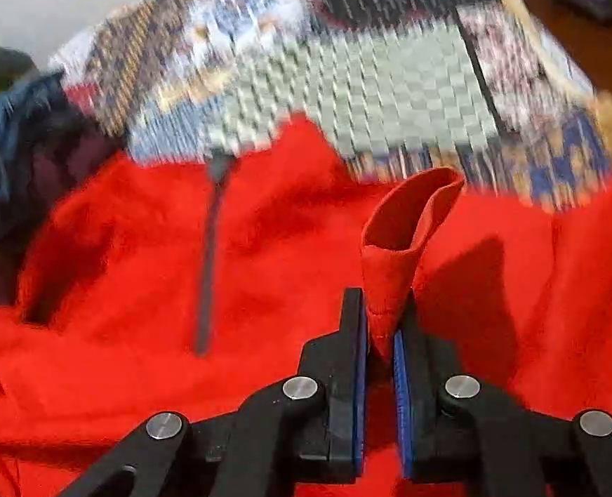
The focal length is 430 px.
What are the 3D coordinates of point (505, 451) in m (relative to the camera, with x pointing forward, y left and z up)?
(0.062, -0.032, -0.035)

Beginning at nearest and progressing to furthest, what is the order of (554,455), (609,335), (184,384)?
(554,455) → (609,335) → (184,384)

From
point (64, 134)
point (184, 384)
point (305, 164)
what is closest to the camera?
point (184, 384)

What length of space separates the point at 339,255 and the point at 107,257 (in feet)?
0.694

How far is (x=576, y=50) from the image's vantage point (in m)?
0.939

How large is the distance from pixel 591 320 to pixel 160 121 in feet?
1.459

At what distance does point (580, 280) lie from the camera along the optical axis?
15.4cm

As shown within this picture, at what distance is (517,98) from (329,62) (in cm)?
20.4

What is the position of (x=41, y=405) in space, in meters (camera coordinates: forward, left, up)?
(0.297, 0.225, -0.136)

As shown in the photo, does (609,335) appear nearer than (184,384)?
Yes

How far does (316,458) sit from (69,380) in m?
0.312

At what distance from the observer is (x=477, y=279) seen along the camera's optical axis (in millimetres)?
199

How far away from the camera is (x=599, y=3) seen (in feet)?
2.805

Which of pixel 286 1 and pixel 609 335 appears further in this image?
pixel 286 1

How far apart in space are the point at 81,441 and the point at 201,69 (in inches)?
16.39

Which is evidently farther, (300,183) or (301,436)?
(300,183)

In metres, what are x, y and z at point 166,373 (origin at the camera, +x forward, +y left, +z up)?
(0.294, 0.102, -0.091)

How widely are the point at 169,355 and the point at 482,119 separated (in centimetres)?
32.8

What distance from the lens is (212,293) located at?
319 mm

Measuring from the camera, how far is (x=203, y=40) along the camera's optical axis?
0.498 m

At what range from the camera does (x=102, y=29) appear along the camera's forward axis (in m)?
0.612

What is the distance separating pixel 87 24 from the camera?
1.281 m

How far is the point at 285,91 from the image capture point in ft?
1.365
